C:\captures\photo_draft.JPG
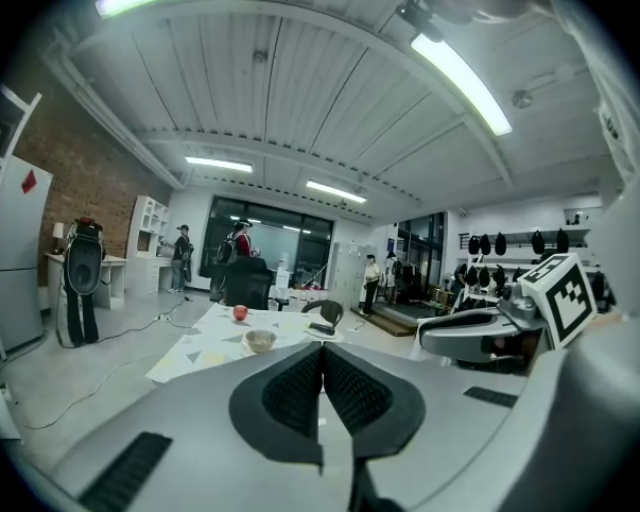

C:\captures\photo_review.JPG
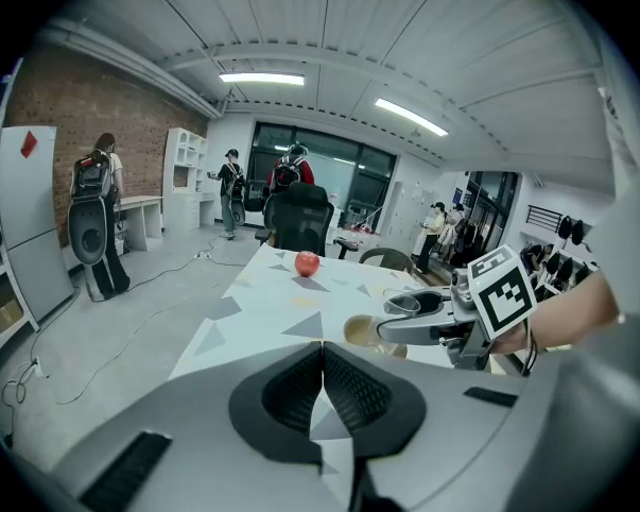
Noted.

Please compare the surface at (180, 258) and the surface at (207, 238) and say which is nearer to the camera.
The surface at (180, 258).
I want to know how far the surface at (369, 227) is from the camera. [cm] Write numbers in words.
Four hundred four centimetres.
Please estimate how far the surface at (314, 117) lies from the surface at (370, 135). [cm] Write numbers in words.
One hundred thirty centimetres.
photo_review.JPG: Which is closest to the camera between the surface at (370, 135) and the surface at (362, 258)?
The surface at (362, 258).
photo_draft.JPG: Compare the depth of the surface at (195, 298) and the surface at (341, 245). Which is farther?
The surface at (341, 245).
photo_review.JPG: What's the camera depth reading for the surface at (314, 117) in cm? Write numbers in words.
Two hundred ninety centimetres.
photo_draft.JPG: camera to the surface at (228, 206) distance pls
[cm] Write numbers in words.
Four hundred one centimetres.
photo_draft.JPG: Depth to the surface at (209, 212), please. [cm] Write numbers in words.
Three hundred seventy-two centimetres.
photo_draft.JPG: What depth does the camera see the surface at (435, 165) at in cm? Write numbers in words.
Two hundred three centimetres.
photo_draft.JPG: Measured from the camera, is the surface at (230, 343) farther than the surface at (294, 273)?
No.
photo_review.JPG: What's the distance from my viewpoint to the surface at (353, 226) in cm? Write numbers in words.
Three hundred ninety-two centimetres.
